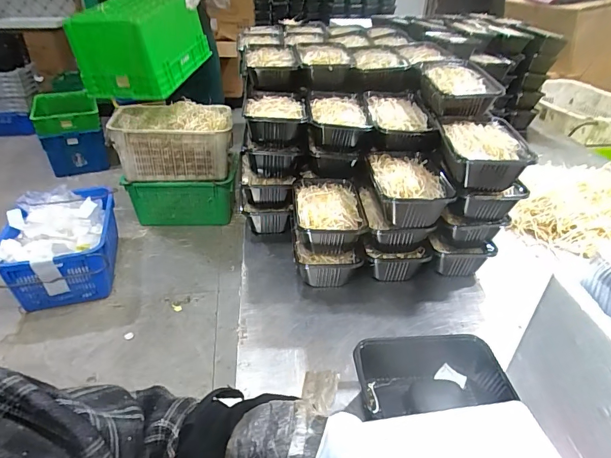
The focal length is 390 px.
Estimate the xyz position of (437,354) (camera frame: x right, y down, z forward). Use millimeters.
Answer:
(181, 173, 542)

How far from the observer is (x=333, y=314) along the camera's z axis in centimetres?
66.7

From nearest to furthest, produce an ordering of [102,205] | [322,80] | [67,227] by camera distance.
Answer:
[322,80] → [67,227] → [102,205]

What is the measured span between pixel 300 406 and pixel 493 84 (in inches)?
27.50

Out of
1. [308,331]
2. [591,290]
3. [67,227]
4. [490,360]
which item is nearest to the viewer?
[591,290]

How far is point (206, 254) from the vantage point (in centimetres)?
218.7

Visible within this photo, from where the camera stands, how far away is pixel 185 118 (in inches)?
82.78

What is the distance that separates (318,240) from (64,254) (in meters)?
1.410

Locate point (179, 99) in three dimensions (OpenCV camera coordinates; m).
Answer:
(-0.701, -0.723, 2.197)

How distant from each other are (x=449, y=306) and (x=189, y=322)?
1.361m

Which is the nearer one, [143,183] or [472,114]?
[472,114]

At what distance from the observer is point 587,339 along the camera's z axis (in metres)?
0.404

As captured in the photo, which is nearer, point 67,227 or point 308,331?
point 308,331

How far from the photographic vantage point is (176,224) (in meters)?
2.357

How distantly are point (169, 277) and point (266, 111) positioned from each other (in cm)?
146.1

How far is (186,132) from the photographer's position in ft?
6.721

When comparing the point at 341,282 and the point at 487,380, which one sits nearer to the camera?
the point at 487,380

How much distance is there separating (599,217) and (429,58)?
49.3 cm

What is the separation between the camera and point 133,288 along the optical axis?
193.1cm

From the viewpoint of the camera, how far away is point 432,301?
0.691m

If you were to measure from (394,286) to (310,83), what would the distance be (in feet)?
1.539

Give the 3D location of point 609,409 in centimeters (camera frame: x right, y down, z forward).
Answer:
(29.2, 17.4, 37.9)

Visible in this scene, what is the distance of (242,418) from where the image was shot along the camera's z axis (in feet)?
0.878
